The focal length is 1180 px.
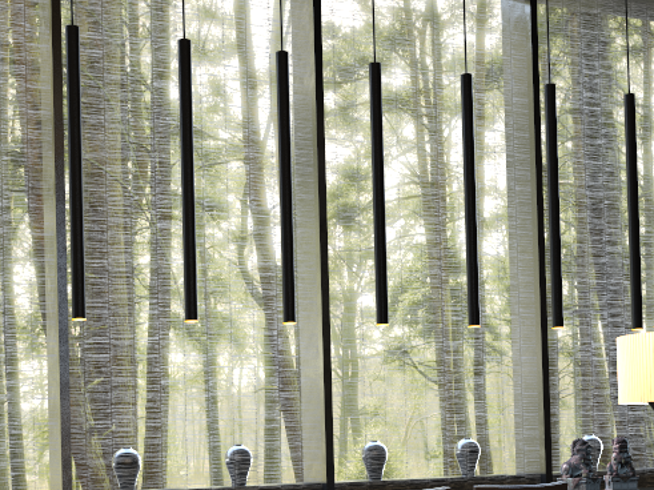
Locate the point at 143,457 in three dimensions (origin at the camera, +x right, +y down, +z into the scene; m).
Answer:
(-3.05, 3.50, 19.31)

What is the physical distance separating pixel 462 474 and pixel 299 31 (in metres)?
2.83

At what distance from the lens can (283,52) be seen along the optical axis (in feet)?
18.5

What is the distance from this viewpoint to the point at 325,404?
6.72 metres

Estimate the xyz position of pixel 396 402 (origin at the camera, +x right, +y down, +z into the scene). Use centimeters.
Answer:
(126, 287, 2133)

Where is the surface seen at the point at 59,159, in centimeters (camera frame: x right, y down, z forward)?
(-140, -44, 635)

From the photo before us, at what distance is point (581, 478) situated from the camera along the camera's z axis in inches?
221

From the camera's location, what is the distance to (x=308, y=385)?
6.76 meters

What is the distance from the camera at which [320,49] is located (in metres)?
7.08

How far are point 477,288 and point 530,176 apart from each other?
1934 mm

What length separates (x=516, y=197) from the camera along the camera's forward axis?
7533mm

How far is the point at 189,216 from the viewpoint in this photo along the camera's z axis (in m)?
5.33

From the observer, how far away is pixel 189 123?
17.7 feet

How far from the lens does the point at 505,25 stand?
7.99 metres

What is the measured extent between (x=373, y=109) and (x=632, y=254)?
1.64 m
